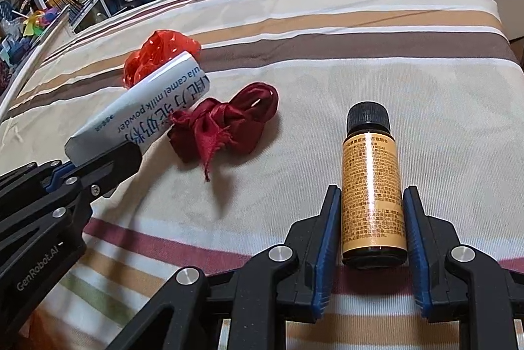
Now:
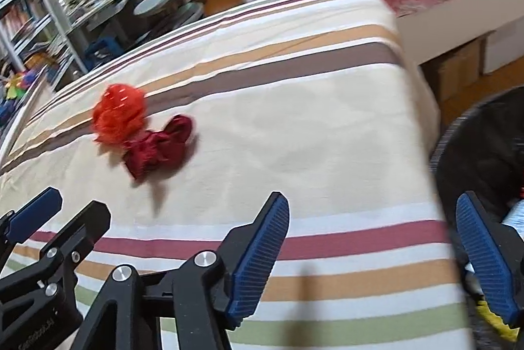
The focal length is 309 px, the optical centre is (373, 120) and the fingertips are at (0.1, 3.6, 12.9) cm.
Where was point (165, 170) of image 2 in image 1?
[232, 155]
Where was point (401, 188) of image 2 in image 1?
out of view
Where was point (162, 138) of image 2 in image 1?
[235, 115]
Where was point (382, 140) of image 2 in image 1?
out of view
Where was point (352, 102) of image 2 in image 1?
[485, 101]
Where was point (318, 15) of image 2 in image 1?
out of view
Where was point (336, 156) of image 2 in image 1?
[478, 166]
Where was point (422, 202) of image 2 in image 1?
out of view
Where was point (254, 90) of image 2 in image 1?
[355, 64]
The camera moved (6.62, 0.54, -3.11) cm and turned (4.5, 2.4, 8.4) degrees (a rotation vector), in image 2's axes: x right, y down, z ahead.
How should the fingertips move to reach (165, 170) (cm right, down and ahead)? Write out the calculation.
In image 1: (232, 155)
Lens distortion: too large to triangulate
Depth by eye ~ 17.5 cm
Right of the camera ~ -14.3 cm
Down from the camera ~ 3.5 cm
From the fingertips = (right, down, depth) - fingertips = (-14.3, 3.5, 17.5) - (0.1, 3.6, 12.9) = (-14.4, -0.1, 4.6) cm
If I closed now, would that point be between the fingertips? no
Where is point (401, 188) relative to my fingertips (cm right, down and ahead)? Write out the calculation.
In image 1: out of view, so can't triangulate
Depth by eye ~ 14.9 cm
Right of the camera = (x - centre x) * depth / focal length = (401 - 373) * 14.9 / 309 = 1.4 cm
Down from the camera = (y - centre y) * depth / focal length = (188 - 120) * 14.9 / 309 = 3.3 cm
From the fingertips = (right, down, depth) - fingertips = (1.4, 3.3, 14.9) - (0.1, 3.6, 12.9) = (1.3, -0.3, 2.0) cm
If I closed now, would that point be between the fingertips? no
